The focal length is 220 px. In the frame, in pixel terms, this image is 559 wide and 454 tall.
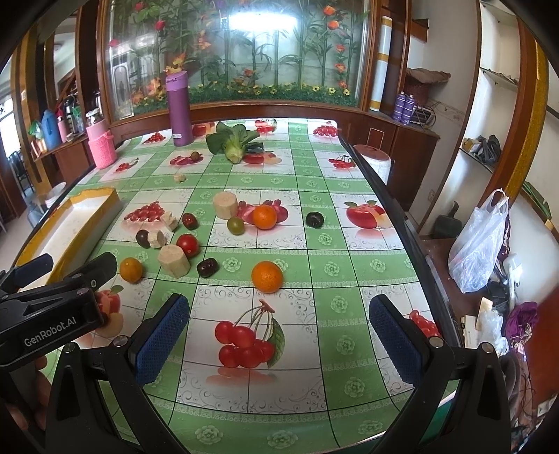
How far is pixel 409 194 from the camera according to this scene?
1482 millimetres

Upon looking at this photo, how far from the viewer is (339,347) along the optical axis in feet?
0.620

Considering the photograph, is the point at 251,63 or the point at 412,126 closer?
the point at 251,63

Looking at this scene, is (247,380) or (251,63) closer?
(247,380)

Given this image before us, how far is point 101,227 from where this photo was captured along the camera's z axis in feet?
0.882

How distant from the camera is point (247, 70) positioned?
1.050 metres

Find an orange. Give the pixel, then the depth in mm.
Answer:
(267, 277), 219 mm

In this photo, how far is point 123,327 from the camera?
0.182 meters

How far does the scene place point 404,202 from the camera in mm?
1538

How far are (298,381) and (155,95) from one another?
158.3 centimetres

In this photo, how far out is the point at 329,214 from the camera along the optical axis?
342 millimetres

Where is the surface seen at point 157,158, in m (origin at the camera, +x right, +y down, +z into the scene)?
(-0.325, -0.201, 0.489)

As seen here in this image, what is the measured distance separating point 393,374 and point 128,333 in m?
0.288

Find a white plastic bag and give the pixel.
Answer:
(480, 241)

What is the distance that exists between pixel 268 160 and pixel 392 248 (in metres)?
0.329

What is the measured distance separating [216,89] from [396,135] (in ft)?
3.918

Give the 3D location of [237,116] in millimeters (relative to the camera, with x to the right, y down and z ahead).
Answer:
(-249, -723, 1171)

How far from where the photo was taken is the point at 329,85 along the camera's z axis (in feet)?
3.728
